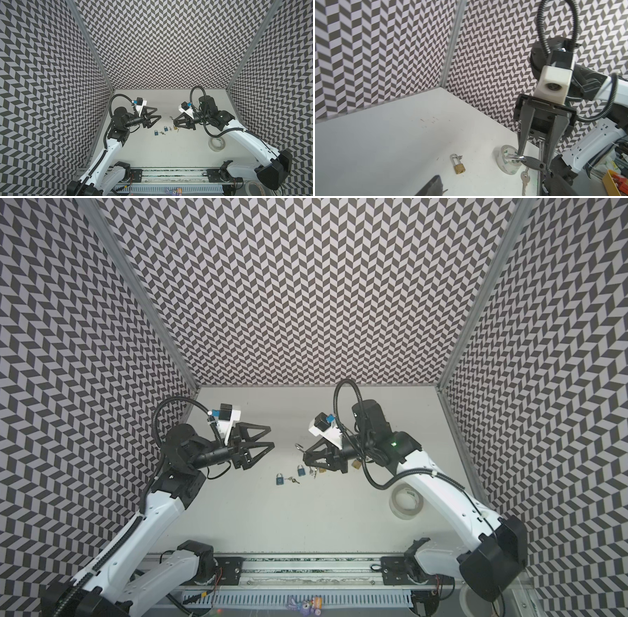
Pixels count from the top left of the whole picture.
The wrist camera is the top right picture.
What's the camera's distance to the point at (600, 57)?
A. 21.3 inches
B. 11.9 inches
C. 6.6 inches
A. 21.3 inches
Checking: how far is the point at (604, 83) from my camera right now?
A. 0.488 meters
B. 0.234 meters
B. 0.234 meters
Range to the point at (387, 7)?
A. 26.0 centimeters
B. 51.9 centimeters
B. 51.9 centimeters
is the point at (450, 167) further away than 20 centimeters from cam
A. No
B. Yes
B. Yes
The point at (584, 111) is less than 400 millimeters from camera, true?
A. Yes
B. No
B. No
